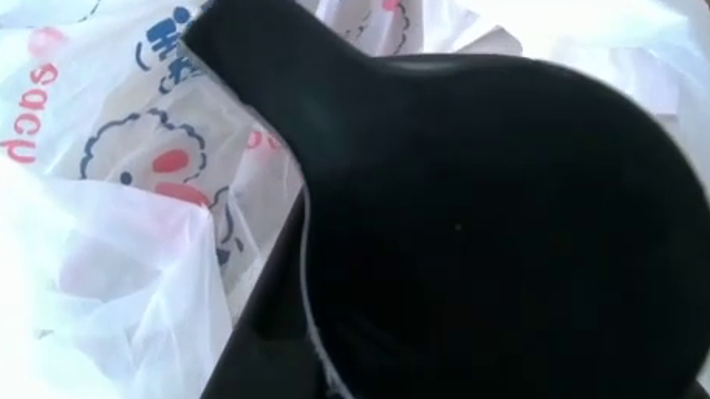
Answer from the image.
Range to pixel column 384, row 44, in cm? -> 25.7 centimetres
Range to pixel column 164, row 319, in cm? -> 19.1 centimetres
Range to pixel column 223, row 249, in cm? -> 20.6 centimetres
Range to pixel column 390, row 33, in cm? -> 25.7 centimetres
Range to pixel column 61, row 47, in cm? -> 23.0 centimetres
